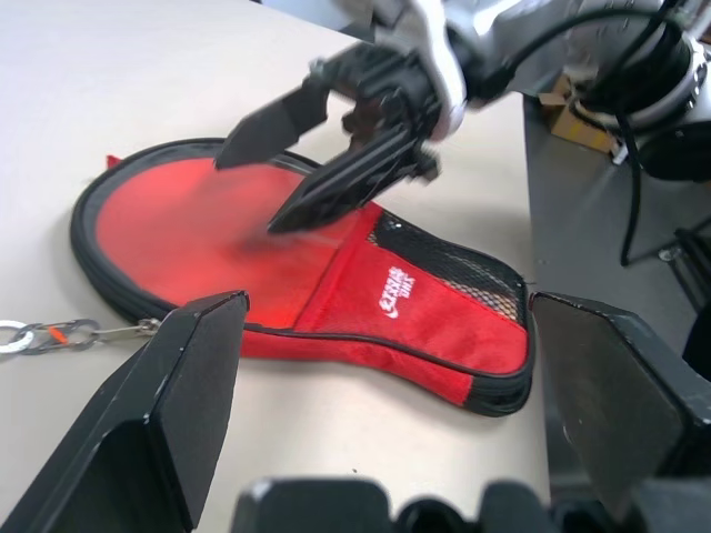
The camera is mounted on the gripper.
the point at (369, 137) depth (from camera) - 206 mm
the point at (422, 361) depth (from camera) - 220 mm
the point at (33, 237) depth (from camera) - 228 mm
